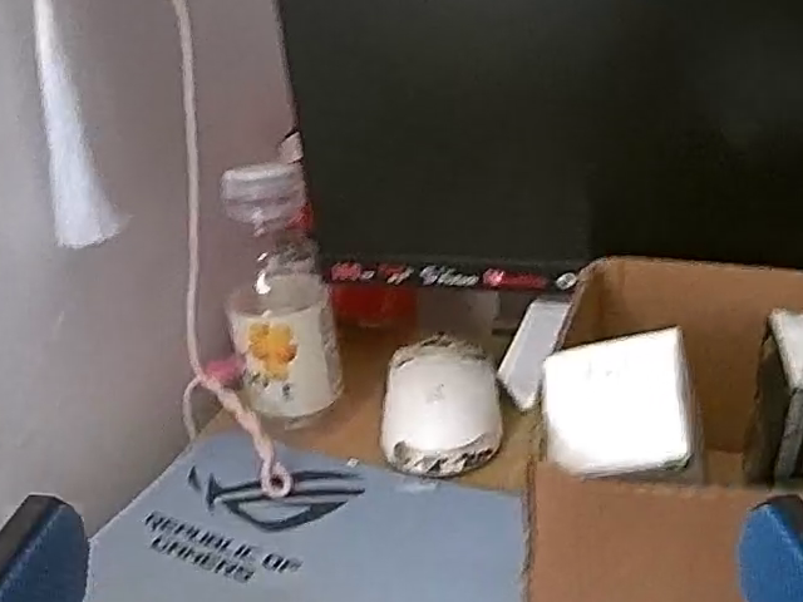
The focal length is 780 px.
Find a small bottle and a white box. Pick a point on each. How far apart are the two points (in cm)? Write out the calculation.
Small bottle: pixel (282, 337), depth ≈ 39.2 cm
White box: pixel (615, 400), depth ≈ 23.3 cm
Gap across the image ≈ 13.0 cm
Depth gap = 39.2 - 23.3 = 15.9 cm
Straight-line distance = √(gap across the image² + depth gap²) = √(13.0² + 15.9²) = 20.5 cm
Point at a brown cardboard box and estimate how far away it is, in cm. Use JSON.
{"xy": [656, 587], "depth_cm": 21.4}
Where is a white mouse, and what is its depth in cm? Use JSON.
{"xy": [442, 425], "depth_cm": 38.3}
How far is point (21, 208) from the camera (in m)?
0.335
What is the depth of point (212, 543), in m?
0.339
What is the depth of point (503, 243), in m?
0.353
